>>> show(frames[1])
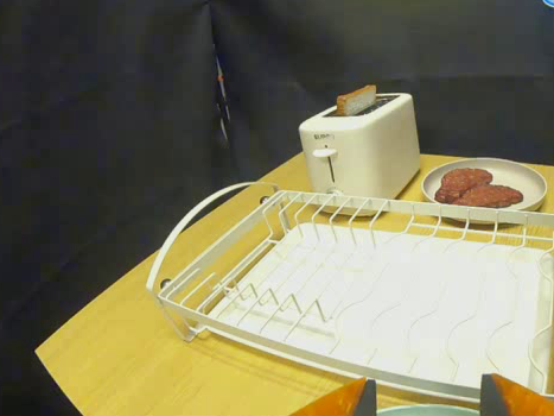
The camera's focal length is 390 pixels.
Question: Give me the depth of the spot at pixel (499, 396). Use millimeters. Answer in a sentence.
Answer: The depth is 99 millimetres.

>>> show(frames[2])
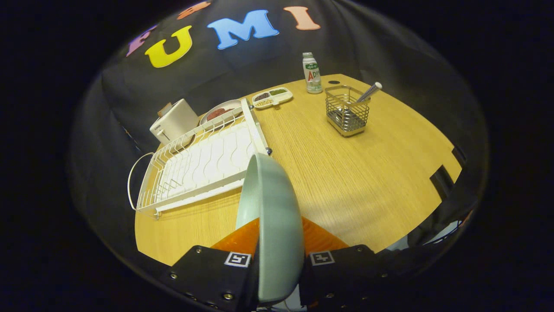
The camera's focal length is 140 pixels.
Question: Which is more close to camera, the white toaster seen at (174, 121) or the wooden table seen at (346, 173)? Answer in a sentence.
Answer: The closer one is the wooden table.

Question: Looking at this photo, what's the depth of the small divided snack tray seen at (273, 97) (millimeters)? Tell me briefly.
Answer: Somewhere near 518 millimetres.

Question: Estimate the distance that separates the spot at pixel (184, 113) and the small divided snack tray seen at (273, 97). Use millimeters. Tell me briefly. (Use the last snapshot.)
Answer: About 375 millimetres apart.

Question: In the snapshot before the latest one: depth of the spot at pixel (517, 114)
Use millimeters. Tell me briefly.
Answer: About 679 millimetres from the camera.

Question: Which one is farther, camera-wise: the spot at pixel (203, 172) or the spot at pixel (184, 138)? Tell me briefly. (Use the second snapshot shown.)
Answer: Looks like the spot at pixel (184, 138).

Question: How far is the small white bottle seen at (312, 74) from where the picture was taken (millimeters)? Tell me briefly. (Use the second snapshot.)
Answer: About 408 millimetres.

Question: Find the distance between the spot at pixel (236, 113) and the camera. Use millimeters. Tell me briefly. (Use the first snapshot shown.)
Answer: Somewhere near 1060 millimetres.

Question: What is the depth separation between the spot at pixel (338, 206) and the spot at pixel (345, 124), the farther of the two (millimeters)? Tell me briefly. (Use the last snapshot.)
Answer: About 83 millimetres.

